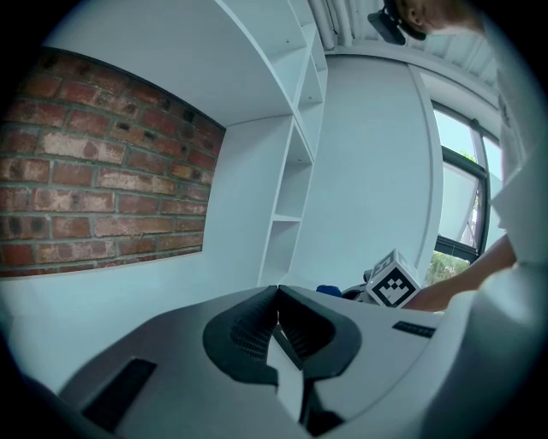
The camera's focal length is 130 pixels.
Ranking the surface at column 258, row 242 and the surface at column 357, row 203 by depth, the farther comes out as the surface at column 357, row 203.
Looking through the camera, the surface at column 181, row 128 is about 11.5 inches away.
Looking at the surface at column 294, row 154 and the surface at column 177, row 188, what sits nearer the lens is the surface at column 177, row 188.
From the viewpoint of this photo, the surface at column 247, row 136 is 12.4 inches away.
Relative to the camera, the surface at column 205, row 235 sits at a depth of 14.9 inches.
